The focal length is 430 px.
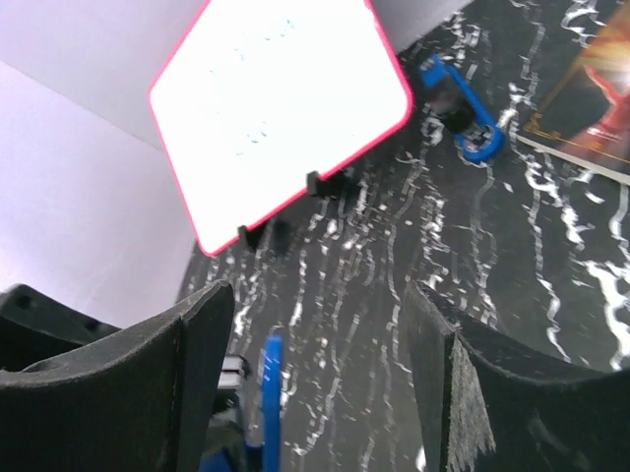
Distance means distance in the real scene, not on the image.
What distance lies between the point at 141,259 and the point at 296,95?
49.1 centimetres

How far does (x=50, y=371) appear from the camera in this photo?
0.075m

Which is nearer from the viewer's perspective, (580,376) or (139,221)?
(580,376)

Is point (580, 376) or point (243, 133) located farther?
point (243, 133)

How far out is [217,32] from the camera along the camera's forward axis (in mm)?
573

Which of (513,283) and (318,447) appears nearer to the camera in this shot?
(513,283)

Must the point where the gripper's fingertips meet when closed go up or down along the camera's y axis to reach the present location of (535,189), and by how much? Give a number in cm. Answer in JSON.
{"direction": "up", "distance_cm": 5.5}

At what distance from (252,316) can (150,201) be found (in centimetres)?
42.4

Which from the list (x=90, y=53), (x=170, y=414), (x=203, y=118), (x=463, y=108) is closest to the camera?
(x=170, y=414)

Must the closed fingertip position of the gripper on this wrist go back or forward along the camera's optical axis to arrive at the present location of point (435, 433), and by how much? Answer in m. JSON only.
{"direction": "back", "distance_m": 0.044}

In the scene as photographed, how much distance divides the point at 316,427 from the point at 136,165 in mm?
672

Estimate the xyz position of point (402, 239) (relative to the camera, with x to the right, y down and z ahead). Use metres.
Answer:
(0.085, 0.003, 0.410)

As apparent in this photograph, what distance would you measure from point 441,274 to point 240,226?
318mm

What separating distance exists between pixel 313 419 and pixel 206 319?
31.2cm

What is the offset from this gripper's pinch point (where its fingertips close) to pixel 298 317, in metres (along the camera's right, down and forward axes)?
(-0.018, 0.073, 0.337)

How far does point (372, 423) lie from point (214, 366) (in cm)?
25.3

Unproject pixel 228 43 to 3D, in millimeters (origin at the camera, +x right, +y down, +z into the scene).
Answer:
(-111, -249, 560)

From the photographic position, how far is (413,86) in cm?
51.2

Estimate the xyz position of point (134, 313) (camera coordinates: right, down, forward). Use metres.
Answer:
(-0.324, 0.140, 0.784)

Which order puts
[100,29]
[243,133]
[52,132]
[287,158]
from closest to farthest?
[287,158], [243,133], [100,29], [52,132]

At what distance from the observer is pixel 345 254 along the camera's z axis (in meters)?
0.470

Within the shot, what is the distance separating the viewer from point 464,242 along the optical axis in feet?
1.152

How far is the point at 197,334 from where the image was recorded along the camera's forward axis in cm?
11.5

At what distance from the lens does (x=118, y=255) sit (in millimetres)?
795

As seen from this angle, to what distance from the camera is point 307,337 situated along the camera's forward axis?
45.7 centimetres

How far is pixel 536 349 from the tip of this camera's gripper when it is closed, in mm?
195

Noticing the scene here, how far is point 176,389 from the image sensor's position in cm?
10.1
